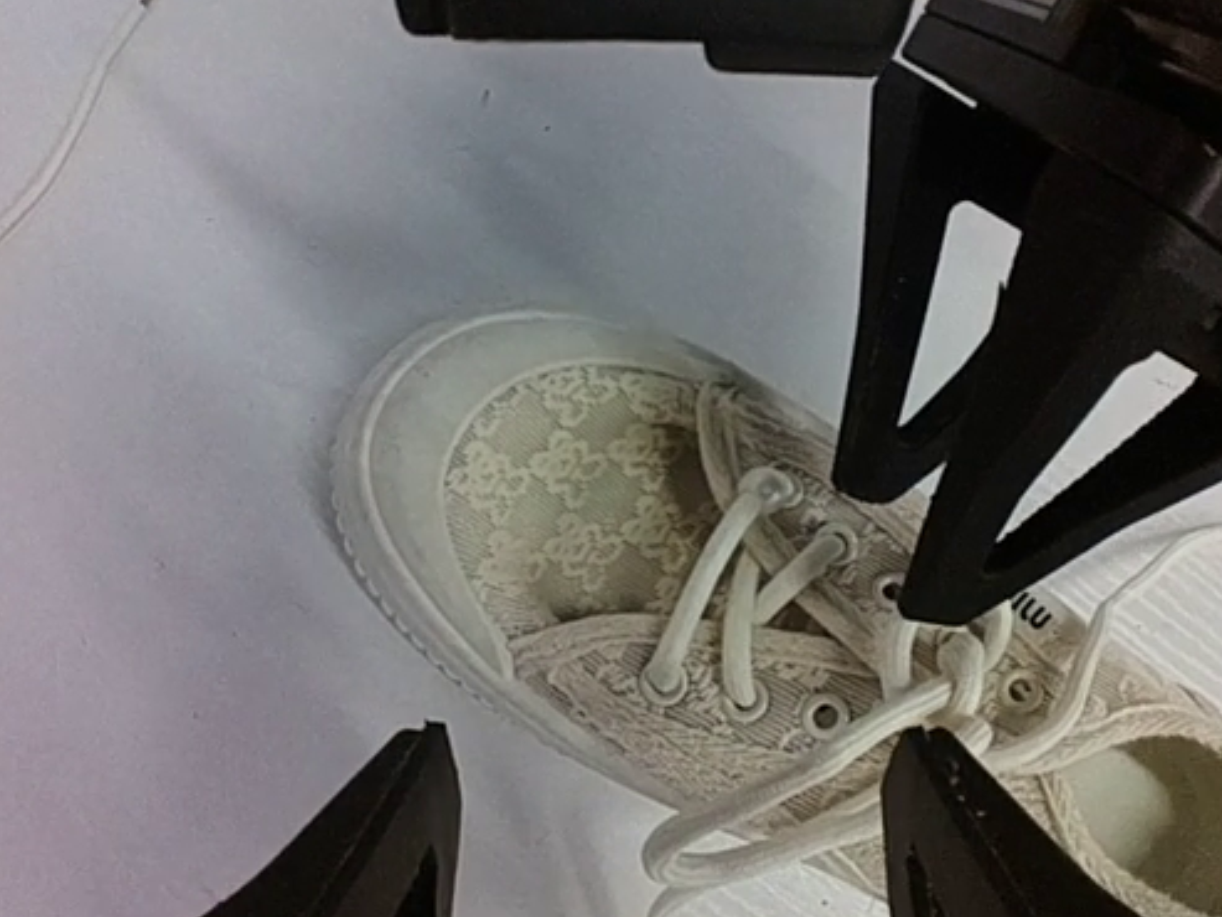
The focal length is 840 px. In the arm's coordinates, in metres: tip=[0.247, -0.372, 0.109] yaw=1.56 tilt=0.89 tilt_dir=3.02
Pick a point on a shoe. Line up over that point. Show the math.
Shoe: at (558, 479)
Where the gripper would land: (644, 746)
Error right in the picture ≈ -0.018 m
Error up in the picture ≈ 0.054 m
Picture right, in the arm's axes = (cos(yaw), sin(yaw)) = (cos(1.56), sin(1.56)) = (0.011, 1.000)
Picture up, in the arm's axes = (-sin(yaw), cos(yaw)) = (-1.000, 0.011)
Move = error right × picture right + error up × picture up = -0.018 × (0.011, 1.000) + 0.054 × (-1.000, 0.011) = (-0.054, -0.017) m
New position = tip + move = (0.247, -0.372) + (-0.054, -0.017) = (0.193, -0.389) m
Distance to move = √((-0.054)² + (-0.017)²) = 0.057 m
Lined up before moving (within 0.02 m)? 0.057 ≥ 0.02, so no
